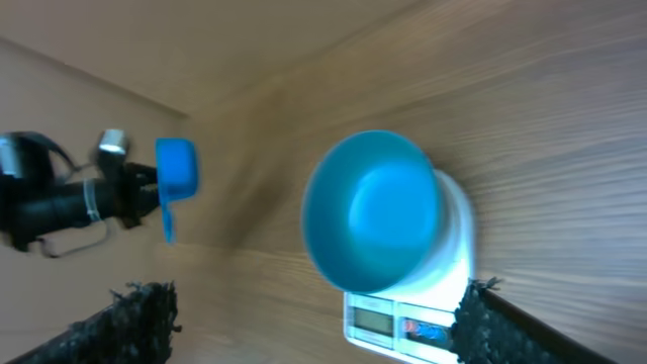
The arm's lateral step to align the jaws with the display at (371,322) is 5.9 cm right.
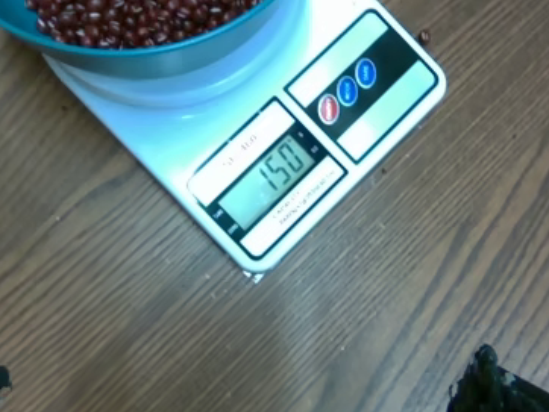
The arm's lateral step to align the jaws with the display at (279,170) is 2.5 cm right.
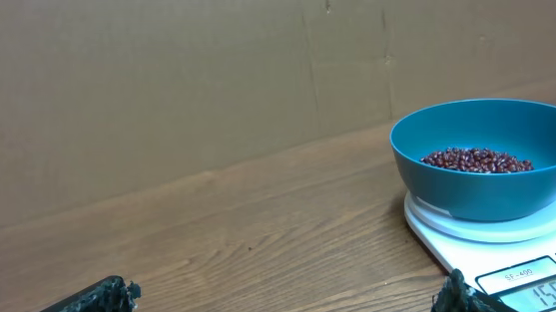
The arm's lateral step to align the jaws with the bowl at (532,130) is 25.4 cm right.
